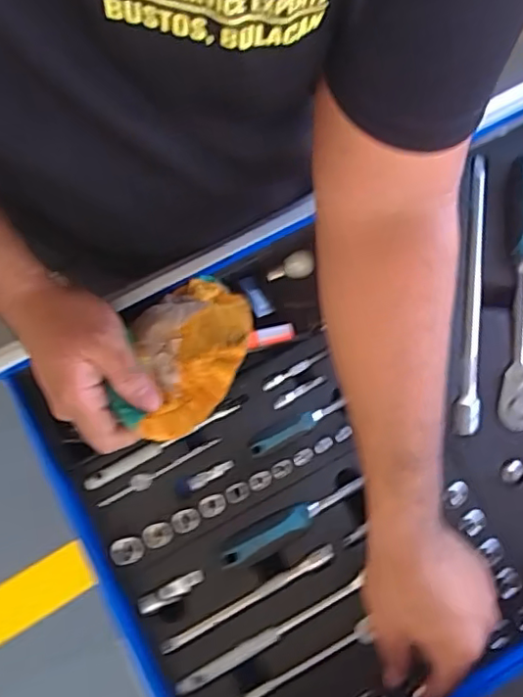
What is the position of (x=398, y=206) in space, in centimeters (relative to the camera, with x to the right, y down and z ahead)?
(8.2, -8.5, 35.0)

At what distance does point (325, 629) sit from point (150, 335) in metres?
0.268

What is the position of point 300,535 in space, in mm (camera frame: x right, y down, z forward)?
(32, 153, 485)

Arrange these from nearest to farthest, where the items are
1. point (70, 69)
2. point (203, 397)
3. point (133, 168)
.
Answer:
point (70, 69) < point (133, 168) < point (203, 397)

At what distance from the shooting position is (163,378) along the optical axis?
44.4 centimetres

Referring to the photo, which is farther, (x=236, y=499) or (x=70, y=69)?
(x=236, y=499)

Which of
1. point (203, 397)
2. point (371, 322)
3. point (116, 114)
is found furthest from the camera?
point (203, 397)

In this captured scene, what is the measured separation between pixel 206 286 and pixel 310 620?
28.2 cm

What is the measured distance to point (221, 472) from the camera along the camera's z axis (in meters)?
0.493

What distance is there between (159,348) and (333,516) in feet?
0.641

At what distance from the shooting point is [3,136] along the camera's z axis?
319 millimetres

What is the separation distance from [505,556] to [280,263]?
1.031ft

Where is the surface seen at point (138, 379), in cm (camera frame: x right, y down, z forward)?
(-8.5, 2.2, 42.3)

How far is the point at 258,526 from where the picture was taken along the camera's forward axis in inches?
19.04

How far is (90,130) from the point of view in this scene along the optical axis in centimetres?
30.3

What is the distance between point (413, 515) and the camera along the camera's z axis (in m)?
0.400

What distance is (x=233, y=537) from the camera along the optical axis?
481 millimetres

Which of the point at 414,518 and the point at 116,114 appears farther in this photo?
the point at 414,518

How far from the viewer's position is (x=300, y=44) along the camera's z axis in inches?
9.86

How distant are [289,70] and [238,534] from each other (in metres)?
0.350

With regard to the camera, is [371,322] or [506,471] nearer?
[371,322]

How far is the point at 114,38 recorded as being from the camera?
0.799 feet

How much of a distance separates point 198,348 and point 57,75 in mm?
220
